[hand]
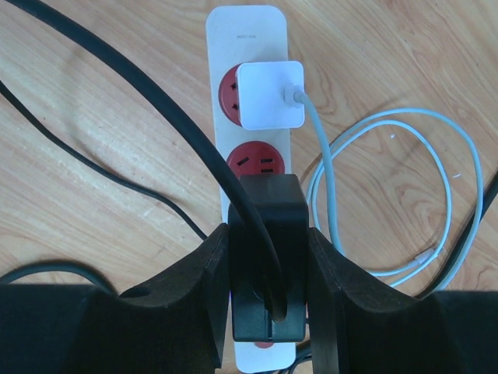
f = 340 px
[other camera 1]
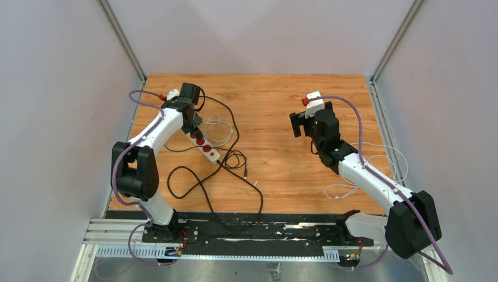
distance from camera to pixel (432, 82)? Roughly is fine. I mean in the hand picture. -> around 23 cm
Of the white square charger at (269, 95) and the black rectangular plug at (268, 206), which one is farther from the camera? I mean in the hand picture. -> the white square charger
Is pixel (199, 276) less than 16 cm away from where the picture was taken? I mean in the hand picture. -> yes
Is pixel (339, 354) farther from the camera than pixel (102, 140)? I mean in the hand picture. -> no
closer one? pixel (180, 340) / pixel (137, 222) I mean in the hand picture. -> pixel (180, 340)
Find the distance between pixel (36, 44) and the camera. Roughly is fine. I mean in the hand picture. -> around 21 cm
